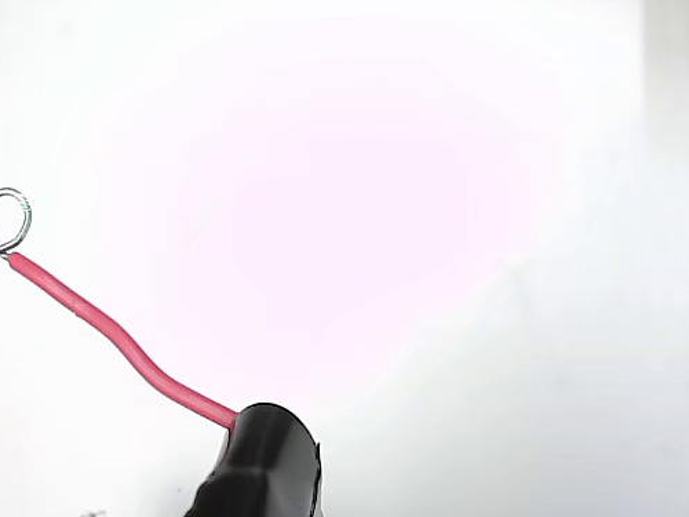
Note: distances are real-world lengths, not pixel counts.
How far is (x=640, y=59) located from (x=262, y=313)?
14.9 cm

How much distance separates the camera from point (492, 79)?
12.08 inches

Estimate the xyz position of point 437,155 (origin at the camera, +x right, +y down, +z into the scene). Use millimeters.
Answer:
(29, -32, 297)

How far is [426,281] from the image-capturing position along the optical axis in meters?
0.279

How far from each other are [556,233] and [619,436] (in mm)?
66

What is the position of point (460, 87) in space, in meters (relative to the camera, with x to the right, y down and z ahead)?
(0.038, -0.056, 0.308)

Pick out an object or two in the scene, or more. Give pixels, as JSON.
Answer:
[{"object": "small round silver ring terminal", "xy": [6, 218]}]

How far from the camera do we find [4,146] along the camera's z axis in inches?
13.51

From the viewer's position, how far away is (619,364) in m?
0.255

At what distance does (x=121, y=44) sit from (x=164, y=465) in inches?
6.66

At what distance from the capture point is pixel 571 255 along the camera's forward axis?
10.76 inches

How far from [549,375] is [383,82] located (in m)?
0.117

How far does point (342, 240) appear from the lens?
291mm

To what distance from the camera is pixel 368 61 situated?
1.052 ft

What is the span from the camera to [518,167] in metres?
0.290
